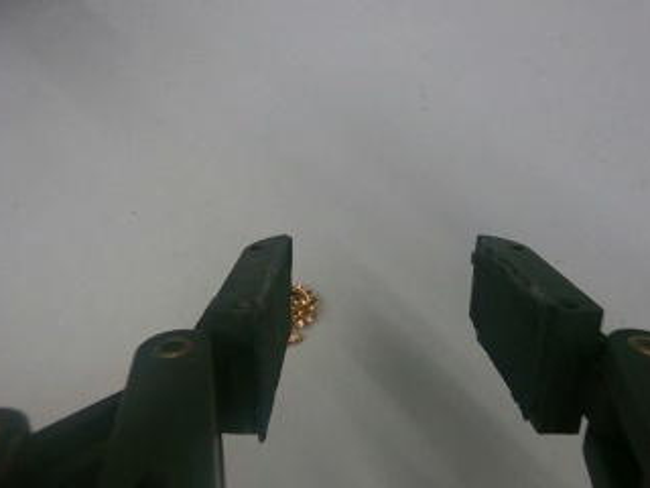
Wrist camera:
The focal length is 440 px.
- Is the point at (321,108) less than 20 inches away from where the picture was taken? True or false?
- true
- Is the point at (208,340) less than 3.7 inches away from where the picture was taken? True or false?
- true
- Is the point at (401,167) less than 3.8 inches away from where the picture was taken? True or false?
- false
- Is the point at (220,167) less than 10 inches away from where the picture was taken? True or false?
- true
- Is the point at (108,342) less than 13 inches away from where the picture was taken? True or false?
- true
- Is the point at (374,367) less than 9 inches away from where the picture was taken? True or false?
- true
